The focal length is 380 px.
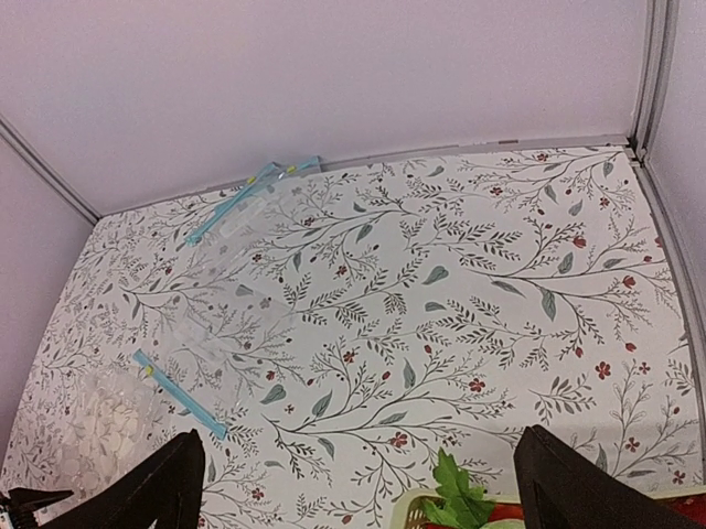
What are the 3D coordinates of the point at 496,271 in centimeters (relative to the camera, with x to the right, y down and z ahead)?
(15.7, 1.0, 39.4)

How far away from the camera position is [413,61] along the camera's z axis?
44.0 centimetres

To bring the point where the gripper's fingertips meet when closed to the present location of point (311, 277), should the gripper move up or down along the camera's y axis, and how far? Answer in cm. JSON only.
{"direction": "up", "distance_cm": 3.4}

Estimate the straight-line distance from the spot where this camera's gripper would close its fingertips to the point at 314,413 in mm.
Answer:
301

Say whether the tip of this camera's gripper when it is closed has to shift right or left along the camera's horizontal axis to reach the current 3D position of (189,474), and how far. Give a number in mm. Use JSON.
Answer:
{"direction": "left", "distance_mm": 46}

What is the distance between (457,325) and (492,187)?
0.196 meters

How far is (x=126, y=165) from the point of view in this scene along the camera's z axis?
2.215 feet

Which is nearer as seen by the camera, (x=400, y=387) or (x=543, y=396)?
(x=543, y=396)

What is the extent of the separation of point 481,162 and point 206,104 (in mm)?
431

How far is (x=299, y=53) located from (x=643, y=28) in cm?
46.2

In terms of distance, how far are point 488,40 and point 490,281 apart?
0.300 m

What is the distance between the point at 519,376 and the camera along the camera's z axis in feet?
1.068

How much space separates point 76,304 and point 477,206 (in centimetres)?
78.1

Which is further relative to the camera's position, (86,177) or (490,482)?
(86,177)

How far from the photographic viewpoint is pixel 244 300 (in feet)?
1.605

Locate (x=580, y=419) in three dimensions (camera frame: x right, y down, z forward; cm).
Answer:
(20.7, 14.3, 28.1)

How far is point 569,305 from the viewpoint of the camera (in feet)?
1.127

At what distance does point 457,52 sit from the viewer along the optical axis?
417 mm

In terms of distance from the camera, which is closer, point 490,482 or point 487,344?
point 490,482

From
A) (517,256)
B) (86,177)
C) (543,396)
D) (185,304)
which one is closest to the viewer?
(543,396)

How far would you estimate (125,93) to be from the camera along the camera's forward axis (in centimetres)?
52.2

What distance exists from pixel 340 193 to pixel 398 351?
0.259m

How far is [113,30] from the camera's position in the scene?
41.9 cm

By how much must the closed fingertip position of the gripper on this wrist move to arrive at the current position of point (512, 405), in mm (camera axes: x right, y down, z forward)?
(146, 80, 220)

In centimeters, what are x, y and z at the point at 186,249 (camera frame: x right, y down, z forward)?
(-28.4, -2.2, 59.5)

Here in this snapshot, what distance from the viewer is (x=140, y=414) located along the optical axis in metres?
0.439

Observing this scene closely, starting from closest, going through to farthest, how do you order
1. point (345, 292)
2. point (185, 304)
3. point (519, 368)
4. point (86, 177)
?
point (519, 368) < point (345, 292) < point (185, 304) < point (86, 177)
